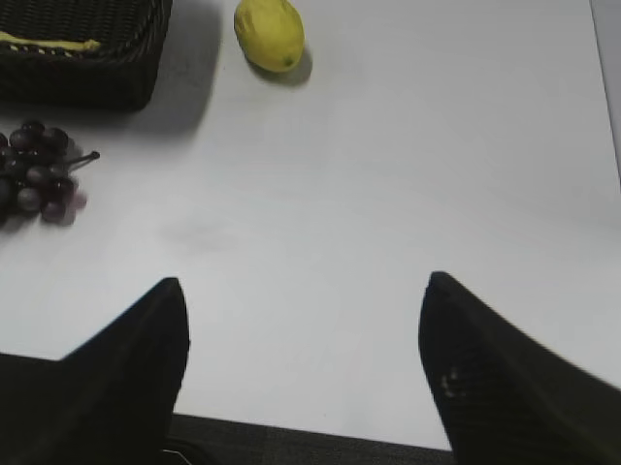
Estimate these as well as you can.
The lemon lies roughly 35 centimeters from the fingertips.
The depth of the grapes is 36 centimeters.
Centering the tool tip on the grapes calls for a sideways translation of 20 centimeters left.
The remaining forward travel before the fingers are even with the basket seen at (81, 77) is 28 centimeters.
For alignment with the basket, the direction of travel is left.
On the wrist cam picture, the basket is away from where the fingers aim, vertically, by 2 centimeters up.
